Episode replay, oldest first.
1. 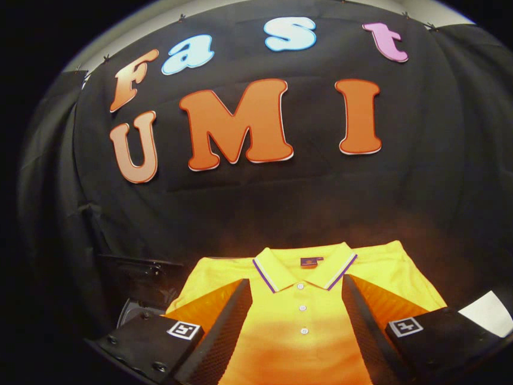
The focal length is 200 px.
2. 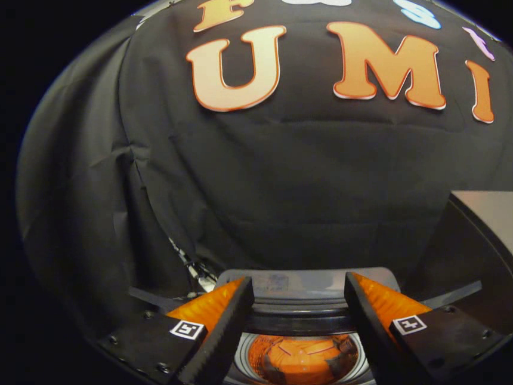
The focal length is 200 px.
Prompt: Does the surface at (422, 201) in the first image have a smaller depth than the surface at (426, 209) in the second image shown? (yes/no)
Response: No.

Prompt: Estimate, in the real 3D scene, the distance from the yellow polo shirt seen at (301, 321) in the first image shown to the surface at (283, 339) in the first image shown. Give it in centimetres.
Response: 4.4

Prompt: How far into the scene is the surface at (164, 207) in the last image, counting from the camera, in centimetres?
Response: 85.0

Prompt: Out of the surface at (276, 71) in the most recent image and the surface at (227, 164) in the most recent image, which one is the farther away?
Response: surface at (227, 164) in the most recent image

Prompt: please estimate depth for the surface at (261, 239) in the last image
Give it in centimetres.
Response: 87.4

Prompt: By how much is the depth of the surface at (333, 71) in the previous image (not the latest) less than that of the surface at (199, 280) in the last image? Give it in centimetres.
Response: 56.6

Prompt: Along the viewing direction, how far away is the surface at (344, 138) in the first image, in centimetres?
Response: 66.8

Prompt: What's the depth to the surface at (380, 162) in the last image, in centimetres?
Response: 56.0

